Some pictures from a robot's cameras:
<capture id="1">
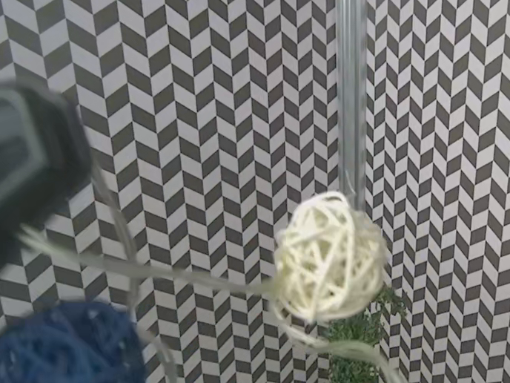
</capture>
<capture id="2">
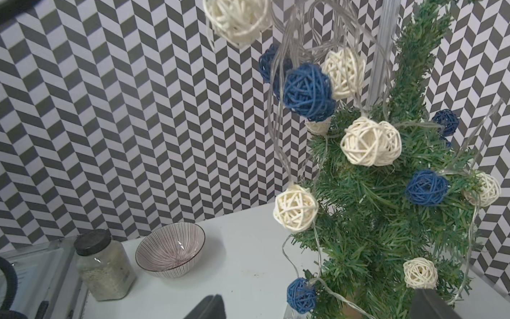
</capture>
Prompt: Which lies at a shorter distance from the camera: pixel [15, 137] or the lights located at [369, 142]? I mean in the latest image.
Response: lights located at [369, 142]

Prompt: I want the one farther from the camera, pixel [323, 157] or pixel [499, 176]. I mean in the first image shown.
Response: pixel [323, 157]

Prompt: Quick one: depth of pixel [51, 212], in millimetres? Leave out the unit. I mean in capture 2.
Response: 548

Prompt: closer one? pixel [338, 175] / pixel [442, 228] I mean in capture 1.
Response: pixel [442, 228]

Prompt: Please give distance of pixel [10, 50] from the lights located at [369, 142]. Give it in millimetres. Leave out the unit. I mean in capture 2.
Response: 545

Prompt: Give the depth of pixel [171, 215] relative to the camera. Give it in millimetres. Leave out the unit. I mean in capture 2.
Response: 634

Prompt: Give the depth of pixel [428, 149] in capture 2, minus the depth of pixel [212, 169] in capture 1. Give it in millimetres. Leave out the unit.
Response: -495

